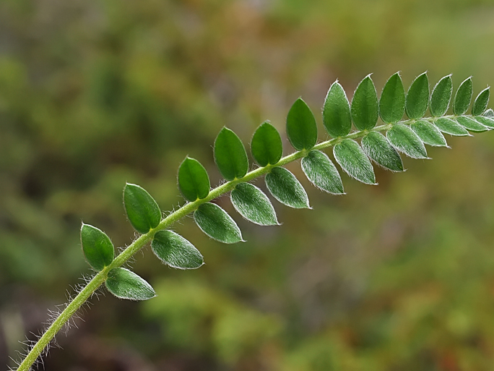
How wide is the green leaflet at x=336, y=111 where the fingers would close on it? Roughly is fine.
6 millimetres
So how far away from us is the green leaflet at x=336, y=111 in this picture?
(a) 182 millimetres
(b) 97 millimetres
a
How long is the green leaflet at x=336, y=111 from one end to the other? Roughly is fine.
12 millimetres
